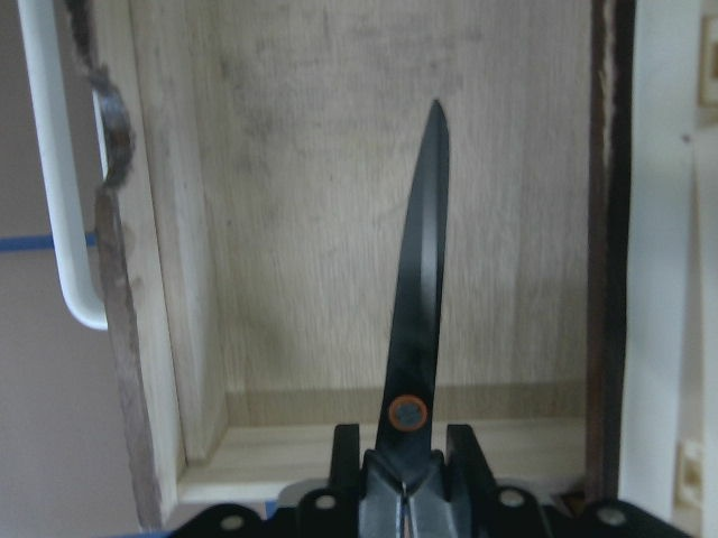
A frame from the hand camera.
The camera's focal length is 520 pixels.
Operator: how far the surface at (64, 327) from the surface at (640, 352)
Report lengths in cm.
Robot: 37.3 centimeters.
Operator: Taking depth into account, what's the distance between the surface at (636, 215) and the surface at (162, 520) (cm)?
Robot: 21.9 centimeters.
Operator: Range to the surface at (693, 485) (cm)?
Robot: 16.2 centimeters.
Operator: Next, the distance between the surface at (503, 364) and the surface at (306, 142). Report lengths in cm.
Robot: 15.2 centimeters.
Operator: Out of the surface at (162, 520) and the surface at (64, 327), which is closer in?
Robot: The surface at (162, 520).
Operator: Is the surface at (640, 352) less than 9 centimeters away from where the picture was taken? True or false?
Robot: False.
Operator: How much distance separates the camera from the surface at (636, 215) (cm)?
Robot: 16.7 centimeters.
